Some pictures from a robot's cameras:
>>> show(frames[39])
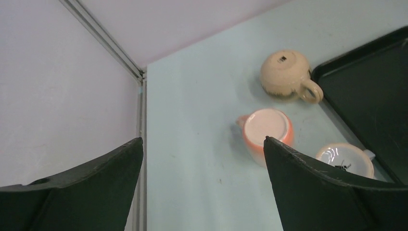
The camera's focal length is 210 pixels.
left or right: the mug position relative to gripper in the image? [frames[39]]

right

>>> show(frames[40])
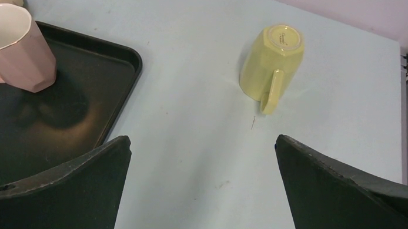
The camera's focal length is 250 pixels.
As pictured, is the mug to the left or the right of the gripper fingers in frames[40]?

right

